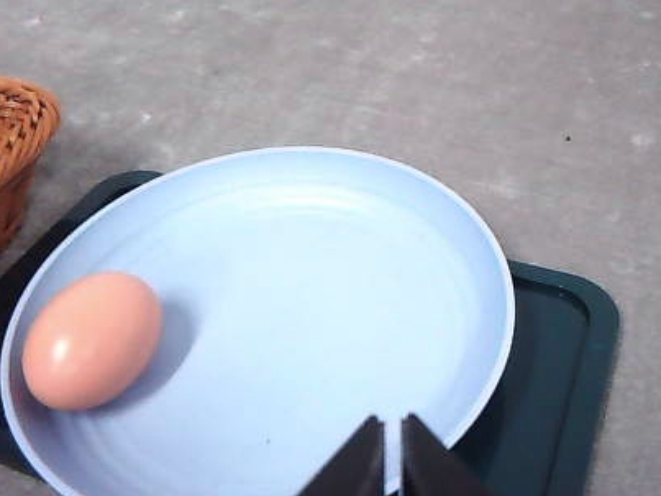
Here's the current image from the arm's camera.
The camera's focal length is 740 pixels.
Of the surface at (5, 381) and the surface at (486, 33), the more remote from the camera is the surface at (486, 33).
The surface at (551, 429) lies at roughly 27.5 cm from the camera.
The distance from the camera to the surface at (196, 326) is 32.2 cm.
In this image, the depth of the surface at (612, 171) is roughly 38.7 cm.
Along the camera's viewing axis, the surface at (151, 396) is 29.7 cm out.
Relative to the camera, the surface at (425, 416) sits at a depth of 27.6 cm.
